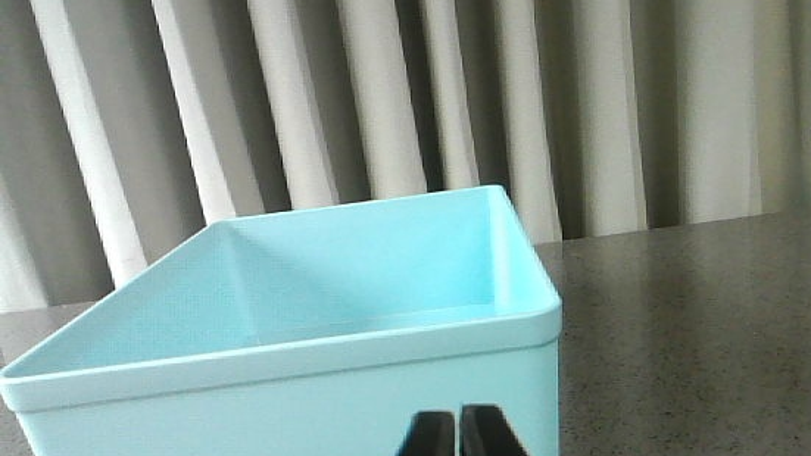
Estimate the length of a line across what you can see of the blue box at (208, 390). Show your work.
Real size: about 22.2 cm
Edge pixels: (16, 415), (558, 345)
Apparent size = sqrt((558 - 16)^2 + (415 - 345)^2) = 547 px
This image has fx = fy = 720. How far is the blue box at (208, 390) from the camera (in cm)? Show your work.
Distance from the camera = focal length * real size / apparent size = 720 * 22.2 / 547 = 29.2 cm
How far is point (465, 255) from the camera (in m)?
0.599
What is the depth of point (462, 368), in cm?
29.6
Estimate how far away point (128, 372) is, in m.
0.289
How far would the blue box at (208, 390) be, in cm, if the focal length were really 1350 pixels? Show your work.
Distance from the camera = focal length * real size / apparent size = 1350 * 22.2 / 547 = 54.8 cm
